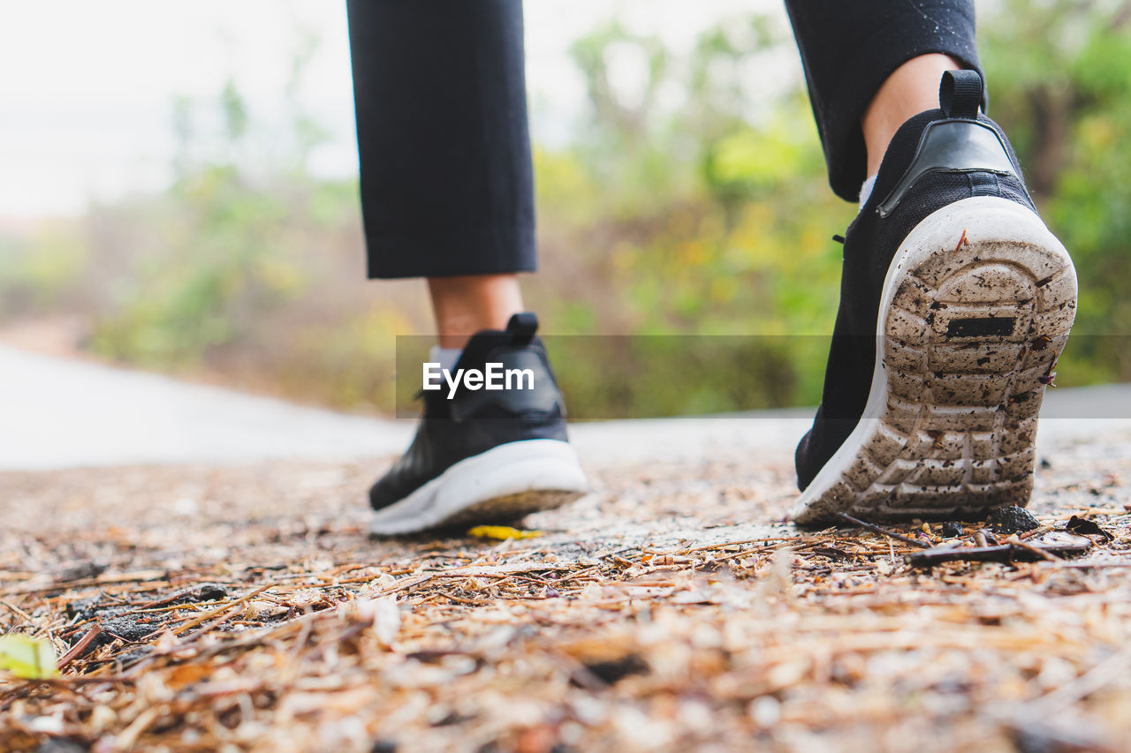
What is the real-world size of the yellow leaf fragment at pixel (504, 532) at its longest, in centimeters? 4.6 cm
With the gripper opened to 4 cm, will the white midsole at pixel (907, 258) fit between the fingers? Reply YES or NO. NO
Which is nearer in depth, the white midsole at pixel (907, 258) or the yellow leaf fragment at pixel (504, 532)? the white midsole
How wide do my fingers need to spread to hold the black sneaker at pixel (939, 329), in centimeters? 10.0 cm
